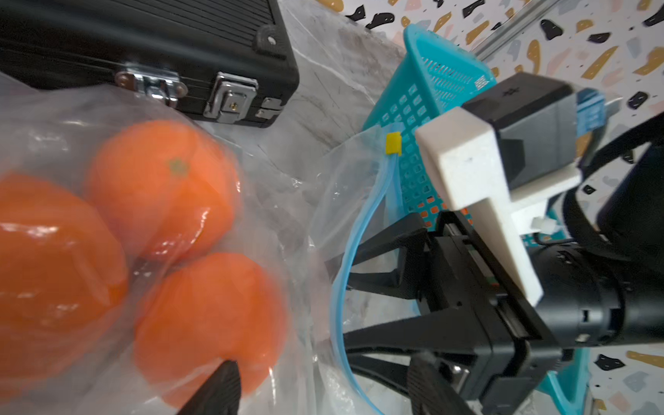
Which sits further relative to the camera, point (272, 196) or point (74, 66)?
point (272, 196)

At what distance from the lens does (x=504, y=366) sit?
104mm

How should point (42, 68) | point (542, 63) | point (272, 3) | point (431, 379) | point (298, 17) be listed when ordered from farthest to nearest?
point (542, 63)
point (298, 17)
point (272, 3)
point (42, 68)
point (431, 379)

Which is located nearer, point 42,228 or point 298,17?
point 42,228

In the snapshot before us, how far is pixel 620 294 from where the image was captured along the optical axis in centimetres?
12.6

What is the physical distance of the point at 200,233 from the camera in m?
0.131

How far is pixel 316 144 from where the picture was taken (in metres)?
0.268

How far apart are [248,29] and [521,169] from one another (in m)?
0.175

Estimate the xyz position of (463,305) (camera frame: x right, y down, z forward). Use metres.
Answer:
(0.062, 0.044, 0.121)

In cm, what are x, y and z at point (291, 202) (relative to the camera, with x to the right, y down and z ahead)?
(-3.6, -0.3, 22.4)

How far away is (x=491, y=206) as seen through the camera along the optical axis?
0.099m

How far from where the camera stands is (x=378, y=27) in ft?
1.576

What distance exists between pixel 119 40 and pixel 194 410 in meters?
0.154

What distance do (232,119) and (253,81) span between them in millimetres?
33

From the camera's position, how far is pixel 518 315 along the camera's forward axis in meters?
0.114

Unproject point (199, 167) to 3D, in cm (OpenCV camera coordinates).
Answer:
(-6.9, -1.9, 13.3)

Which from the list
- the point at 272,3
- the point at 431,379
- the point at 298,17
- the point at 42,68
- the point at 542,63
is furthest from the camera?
the point at 542,63

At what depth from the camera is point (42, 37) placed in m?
0.113

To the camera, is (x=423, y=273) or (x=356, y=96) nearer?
(x=423, y=273)

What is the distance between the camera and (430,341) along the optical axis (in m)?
0.113

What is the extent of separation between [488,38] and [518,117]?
2.273ft

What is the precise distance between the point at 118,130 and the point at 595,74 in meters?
0.765

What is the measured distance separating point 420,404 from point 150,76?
0.620ft
